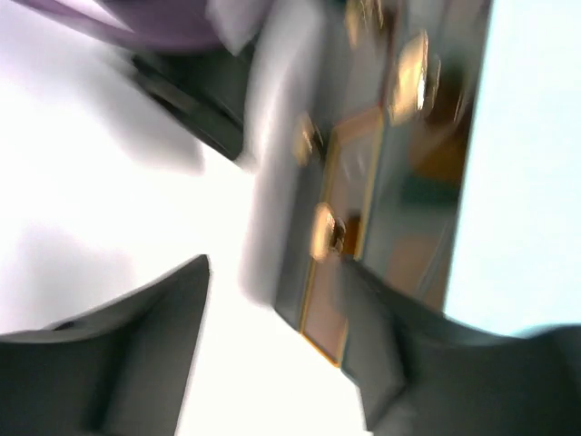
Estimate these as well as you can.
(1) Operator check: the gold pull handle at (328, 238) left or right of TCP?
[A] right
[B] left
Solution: A
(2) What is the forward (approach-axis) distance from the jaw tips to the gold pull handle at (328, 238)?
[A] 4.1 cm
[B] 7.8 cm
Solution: B
